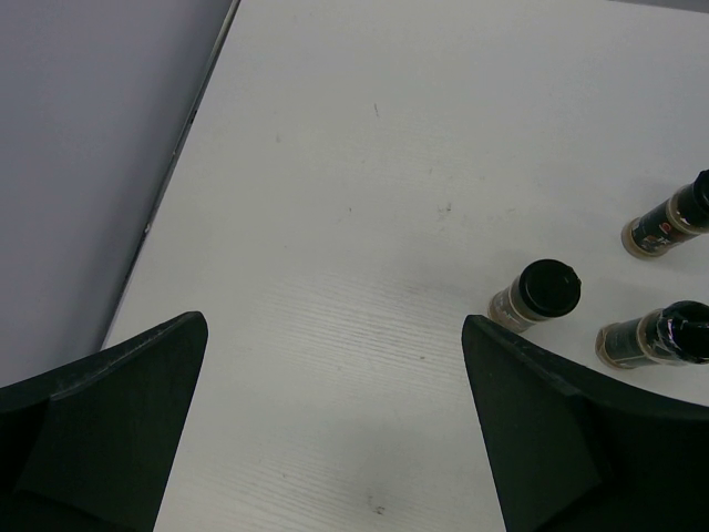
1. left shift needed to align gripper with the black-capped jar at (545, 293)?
Nope.
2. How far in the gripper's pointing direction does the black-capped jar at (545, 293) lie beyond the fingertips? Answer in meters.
0.092 metres.
